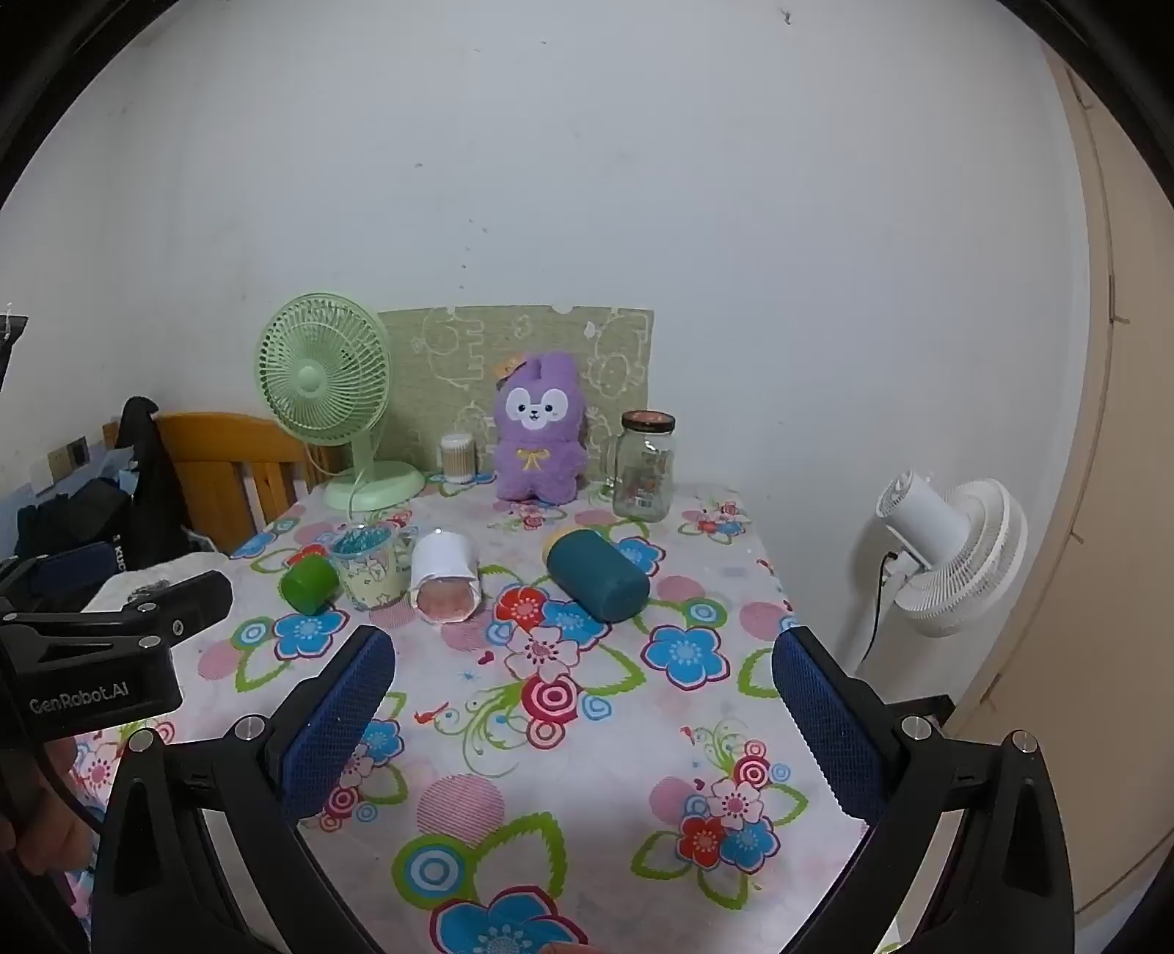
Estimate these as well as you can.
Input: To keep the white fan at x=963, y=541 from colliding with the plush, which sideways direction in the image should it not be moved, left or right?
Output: Left
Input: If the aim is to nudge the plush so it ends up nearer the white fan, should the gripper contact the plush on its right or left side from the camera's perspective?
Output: Left
